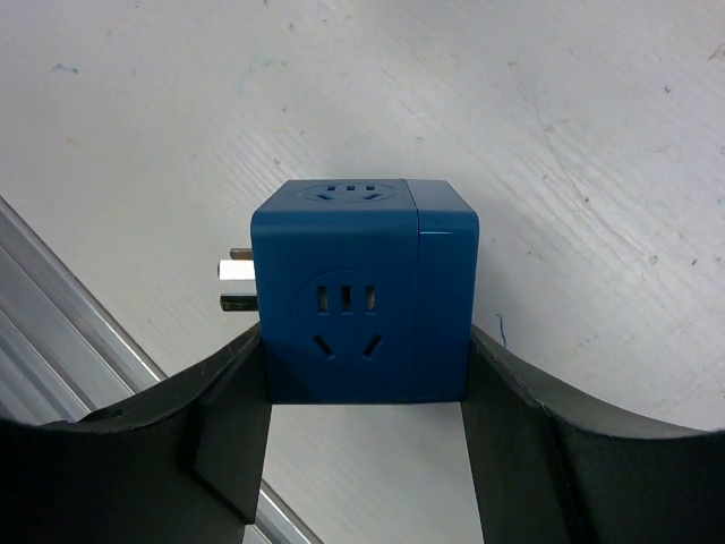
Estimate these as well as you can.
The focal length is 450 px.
> Range to the point at (209, 511)?
a. 8.7 cm
b. 4.1 cm
c. 18.2 cm
a.
> 10 cm: is the point at (542, 167) farther than that from the camera?
a. No
b. Yes
b.
> I wonder if the point at (114, 366) is further away from the camera than the point at (494, 19).
a. Yes
b. No
a.
> How much more depth does the point at (266, 156) have than the point at (518, 493)?
a. 23.5 cm
b. 6.6 cm
c. 12.5 cm
c.
> Guess how far the point at (177, 210) is from the lens.
a. 22.2 cm
b. 32.5 cm
a.
